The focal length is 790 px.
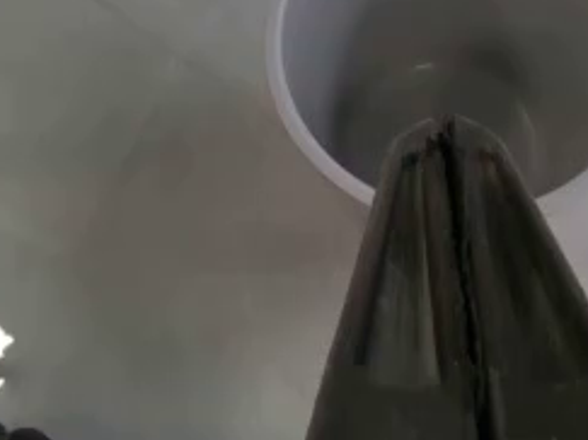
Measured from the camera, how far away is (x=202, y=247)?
0.711 meters

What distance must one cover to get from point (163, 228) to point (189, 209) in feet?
0.094

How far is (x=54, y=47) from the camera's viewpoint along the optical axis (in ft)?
2.523

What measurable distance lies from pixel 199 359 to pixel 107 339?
8.2 cm

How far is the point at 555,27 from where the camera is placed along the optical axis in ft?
1.907

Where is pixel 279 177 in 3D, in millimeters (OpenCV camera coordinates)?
(-10, -39, 715)

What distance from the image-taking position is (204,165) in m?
0.726

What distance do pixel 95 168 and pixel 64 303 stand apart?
123 millimetres

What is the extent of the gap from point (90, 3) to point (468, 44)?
36.4 centimetres

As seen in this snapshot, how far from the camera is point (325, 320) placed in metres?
0.683

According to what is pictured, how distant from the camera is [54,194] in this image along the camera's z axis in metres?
0.739

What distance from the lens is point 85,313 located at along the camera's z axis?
2.336 ft

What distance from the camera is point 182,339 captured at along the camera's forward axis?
69.6cm

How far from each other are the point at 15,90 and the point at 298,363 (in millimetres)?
369

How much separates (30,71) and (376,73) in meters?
0.327

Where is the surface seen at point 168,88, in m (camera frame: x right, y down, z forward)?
(-0.113, -0.123, 0.745)

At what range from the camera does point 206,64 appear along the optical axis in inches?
29.33

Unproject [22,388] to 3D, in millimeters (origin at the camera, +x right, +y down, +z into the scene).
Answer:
(-225, 141, 704)
